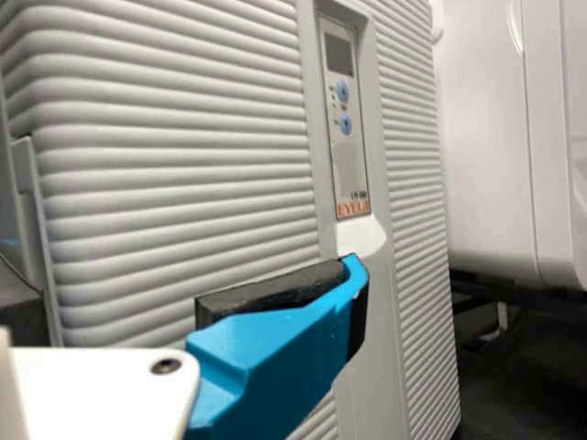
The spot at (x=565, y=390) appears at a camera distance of 46 cm.
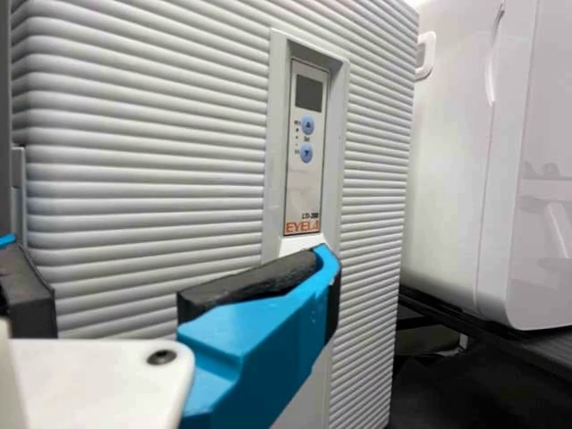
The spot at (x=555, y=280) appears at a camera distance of 39 cm.
